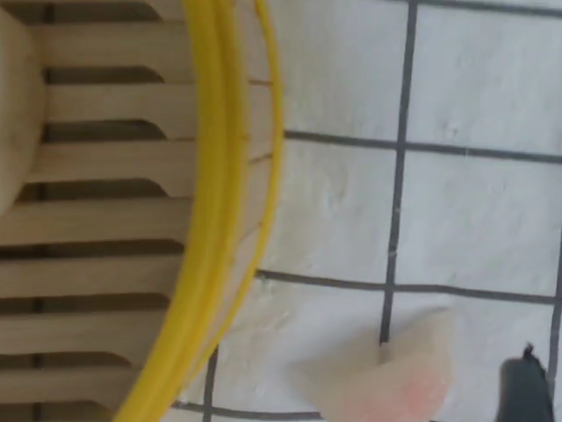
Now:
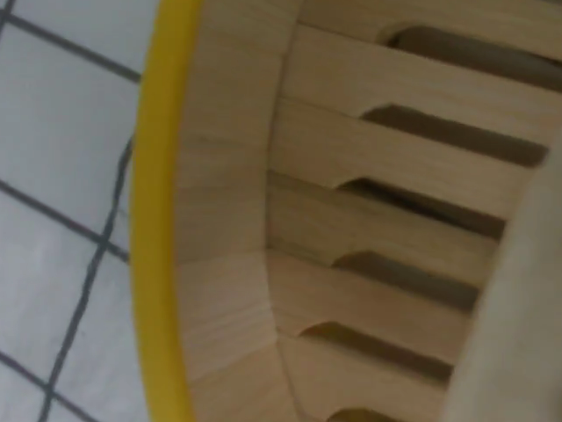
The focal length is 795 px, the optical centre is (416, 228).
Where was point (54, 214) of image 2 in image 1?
out of view
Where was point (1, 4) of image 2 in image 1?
out of view
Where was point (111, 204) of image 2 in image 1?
out of view
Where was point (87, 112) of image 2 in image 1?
out of view
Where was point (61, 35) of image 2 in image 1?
out of view
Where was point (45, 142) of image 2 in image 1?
out of view
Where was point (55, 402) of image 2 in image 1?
out of view
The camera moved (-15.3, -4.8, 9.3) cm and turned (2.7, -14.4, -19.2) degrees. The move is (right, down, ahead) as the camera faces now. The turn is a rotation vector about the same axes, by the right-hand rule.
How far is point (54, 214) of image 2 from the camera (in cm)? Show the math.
Match in image 1: out of view, so can't triangulate
Depth by eye ≈ 20.2 cm
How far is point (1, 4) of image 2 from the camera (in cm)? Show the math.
Match in image 1: out of view, so can't triangulate
Depth by eye ≈ 20.4 cm
